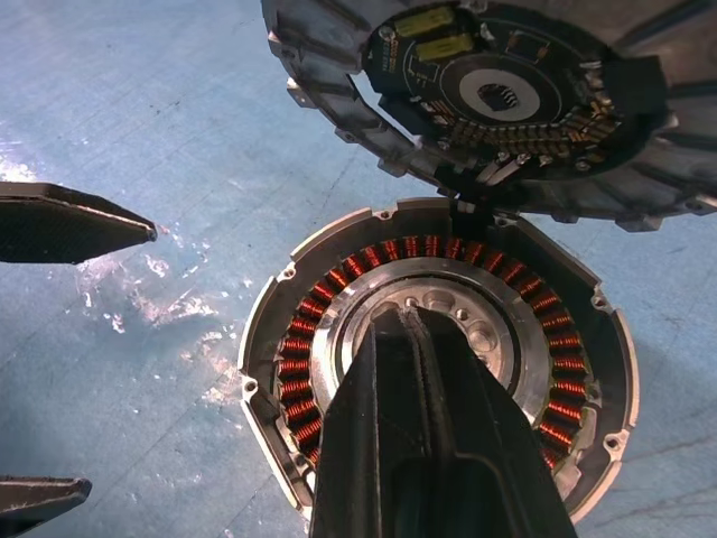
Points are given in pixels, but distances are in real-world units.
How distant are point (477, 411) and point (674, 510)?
0.105 m

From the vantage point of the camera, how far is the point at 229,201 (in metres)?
0.207

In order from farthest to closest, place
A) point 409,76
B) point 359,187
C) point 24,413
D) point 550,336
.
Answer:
point 359,187
point 24,413
point 550,336
point 409,76

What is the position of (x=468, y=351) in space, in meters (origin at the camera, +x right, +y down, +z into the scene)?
(0.020, 0.014, 0.076)

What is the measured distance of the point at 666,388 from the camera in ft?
0.463

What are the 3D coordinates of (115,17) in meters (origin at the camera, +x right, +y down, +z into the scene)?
(-0.175, -0.187, 0.322)

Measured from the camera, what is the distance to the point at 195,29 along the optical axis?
0.990 ft

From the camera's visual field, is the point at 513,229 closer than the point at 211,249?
Yes

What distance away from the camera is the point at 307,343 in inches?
5.12

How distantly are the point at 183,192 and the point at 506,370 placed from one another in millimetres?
169

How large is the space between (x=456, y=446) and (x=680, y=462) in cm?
11.5

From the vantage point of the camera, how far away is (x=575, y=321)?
0.372 ft

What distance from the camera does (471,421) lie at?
0.061 m

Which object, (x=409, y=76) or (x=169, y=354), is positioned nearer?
(x=409, y=76)

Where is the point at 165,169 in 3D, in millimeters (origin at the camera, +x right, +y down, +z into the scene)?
(-95, -51, 223)

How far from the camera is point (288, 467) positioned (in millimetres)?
113

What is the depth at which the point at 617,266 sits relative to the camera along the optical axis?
0.168m

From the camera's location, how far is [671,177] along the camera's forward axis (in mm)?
81

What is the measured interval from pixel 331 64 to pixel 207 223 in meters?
0.127

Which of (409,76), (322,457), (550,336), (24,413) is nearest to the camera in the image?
(322,457)

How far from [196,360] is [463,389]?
0.121 metres

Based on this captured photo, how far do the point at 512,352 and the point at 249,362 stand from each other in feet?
0.231

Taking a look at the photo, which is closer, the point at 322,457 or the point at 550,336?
the point at 322,457
